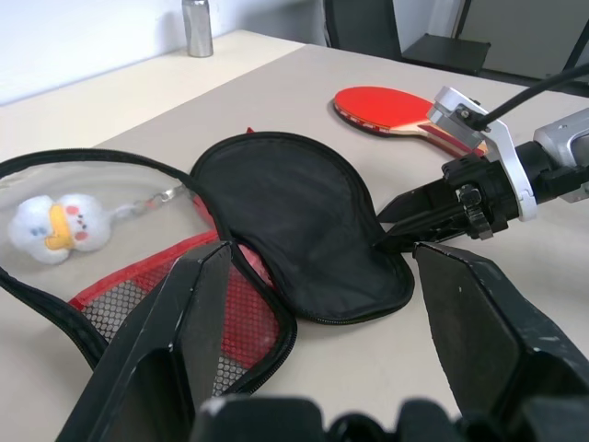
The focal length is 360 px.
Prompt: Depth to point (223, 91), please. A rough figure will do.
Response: 58 cm

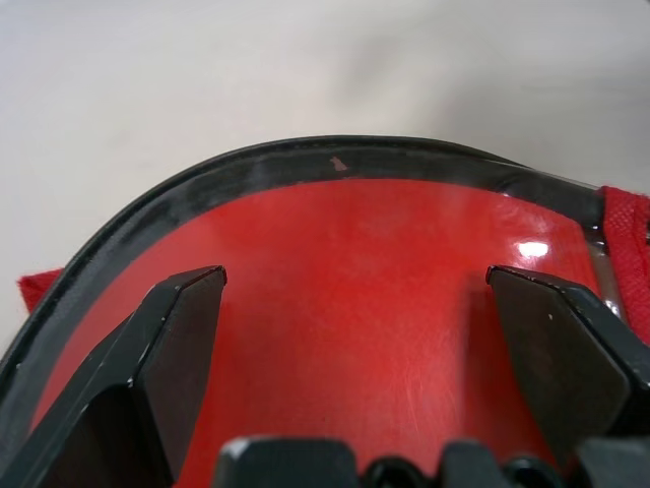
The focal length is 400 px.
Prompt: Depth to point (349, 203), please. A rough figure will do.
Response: 13 cm

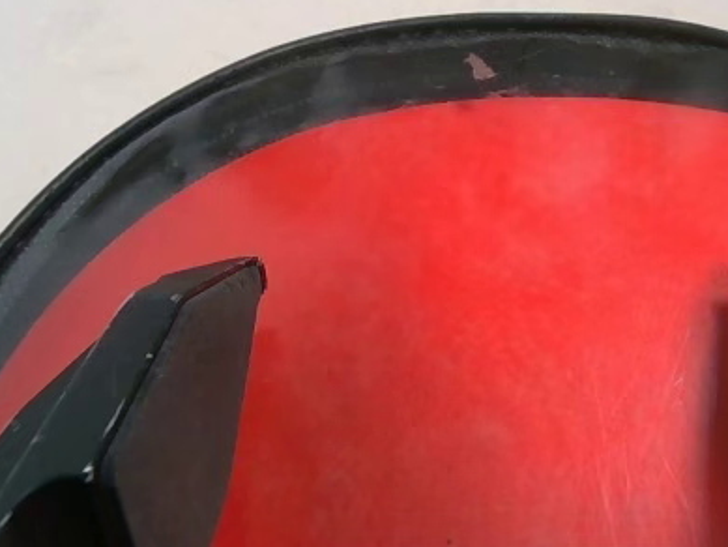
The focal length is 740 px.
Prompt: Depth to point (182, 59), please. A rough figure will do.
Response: 18 cm

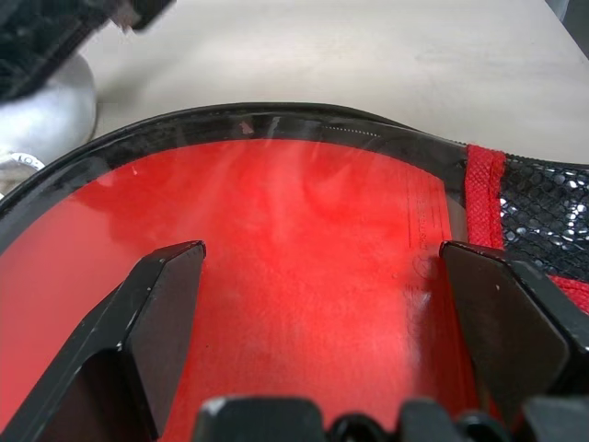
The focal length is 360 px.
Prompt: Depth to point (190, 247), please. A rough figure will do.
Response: 10 cm

